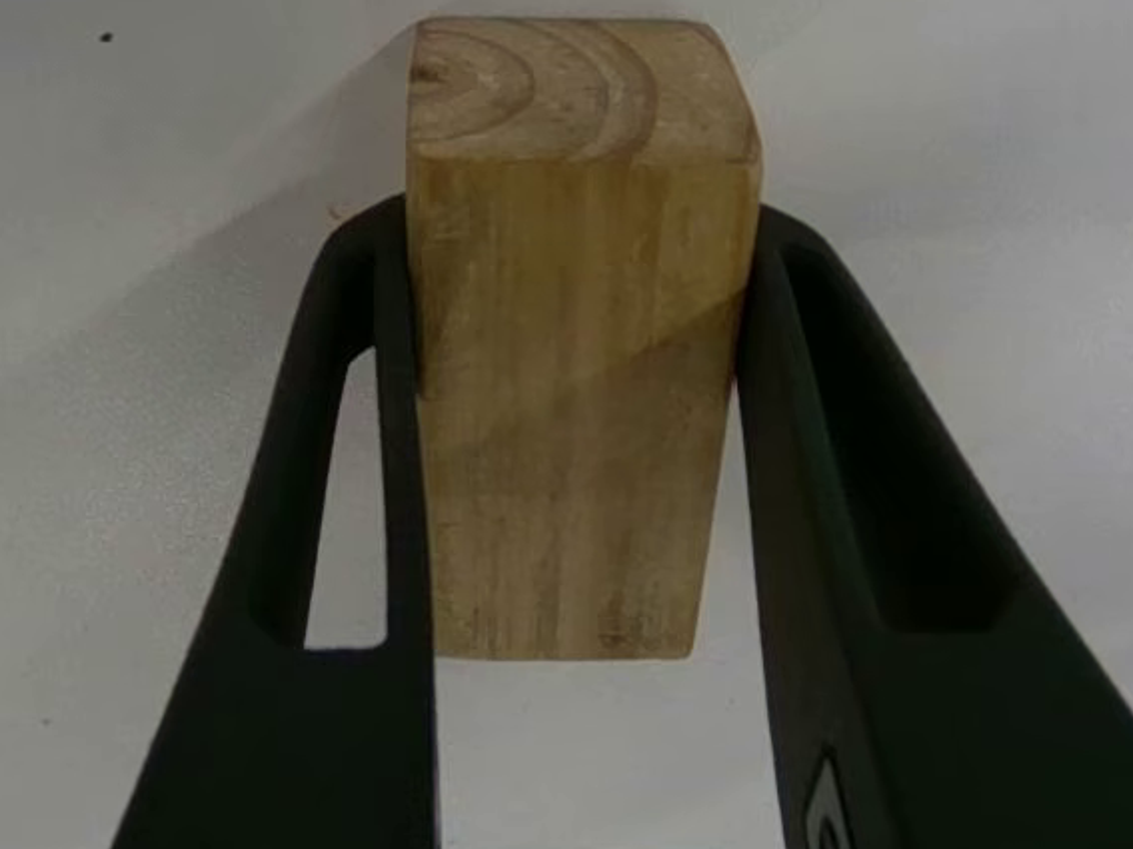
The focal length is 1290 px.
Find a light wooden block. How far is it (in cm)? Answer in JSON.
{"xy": [580, 118], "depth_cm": 10.5}
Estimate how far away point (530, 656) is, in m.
0.129
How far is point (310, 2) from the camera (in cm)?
12.6
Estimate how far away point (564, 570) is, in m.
0.123
